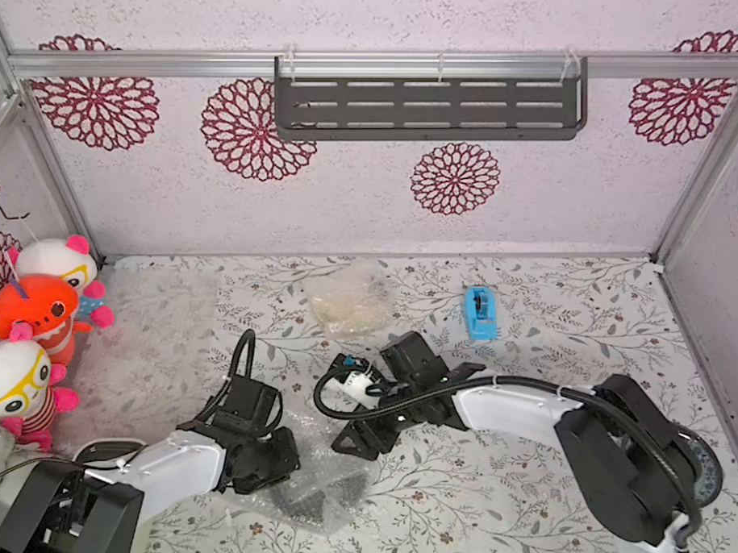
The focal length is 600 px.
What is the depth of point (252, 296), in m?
1.180
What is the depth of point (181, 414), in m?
1.003
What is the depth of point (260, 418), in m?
0.774
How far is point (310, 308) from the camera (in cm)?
114.5
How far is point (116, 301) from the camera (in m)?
1.172
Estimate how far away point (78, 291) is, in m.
1.014
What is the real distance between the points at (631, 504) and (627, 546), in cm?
8.5
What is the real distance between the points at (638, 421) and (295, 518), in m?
0.506
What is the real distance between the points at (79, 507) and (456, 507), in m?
0.574
